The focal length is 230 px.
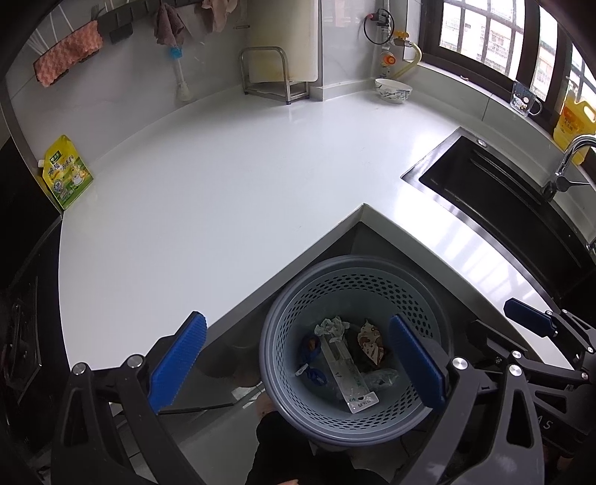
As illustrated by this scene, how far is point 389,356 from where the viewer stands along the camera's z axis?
0.39 metres

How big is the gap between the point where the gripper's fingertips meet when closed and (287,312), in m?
0.19

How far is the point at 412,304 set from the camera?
1.062ft

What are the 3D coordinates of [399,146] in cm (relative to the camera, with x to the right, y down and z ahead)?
(20.0, -20.4, 38.6)

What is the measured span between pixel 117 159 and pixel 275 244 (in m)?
0.56

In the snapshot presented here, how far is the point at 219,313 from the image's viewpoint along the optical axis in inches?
8.52

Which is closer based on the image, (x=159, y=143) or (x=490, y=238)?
(x=490, y=238)

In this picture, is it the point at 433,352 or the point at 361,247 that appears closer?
the point at 433,352

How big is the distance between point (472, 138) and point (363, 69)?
15.88 inches

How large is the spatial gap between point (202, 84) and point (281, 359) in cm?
72.1

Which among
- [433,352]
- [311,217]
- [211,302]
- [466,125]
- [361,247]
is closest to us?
[433,352]

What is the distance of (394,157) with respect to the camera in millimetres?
360

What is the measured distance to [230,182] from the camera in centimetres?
33.1

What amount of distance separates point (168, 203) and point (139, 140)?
1.192 ft

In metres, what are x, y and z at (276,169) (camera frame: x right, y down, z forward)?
(-0.033, -0.127, 0.343)

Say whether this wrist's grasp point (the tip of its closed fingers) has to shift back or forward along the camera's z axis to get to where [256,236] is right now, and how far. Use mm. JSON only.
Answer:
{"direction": "forward", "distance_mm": 140}

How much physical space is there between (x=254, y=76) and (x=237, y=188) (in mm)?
480

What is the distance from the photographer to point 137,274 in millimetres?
244

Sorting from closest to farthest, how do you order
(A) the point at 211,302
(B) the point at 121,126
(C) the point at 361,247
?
(A) the point at 211,302 → (C) the point at 361,247 → (B) the point at 121,126

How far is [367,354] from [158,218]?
43.4 centimetres

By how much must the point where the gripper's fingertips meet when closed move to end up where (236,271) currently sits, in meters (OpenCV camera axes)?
(-0.067, -0.011, 0.113)

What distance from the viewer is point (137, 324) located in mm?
207

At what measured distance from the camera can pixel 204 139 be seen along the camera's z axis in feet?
1.40

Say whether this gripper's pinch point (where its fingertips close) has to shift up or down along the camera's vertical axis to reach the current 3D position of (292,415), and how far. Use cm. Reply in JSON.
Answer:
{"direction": "down", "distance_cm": 15.6}

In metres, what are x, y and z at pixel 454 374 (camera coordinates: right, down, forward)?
(0.059, 0.047, 0.061)

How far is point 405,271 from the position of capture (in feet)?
0.98
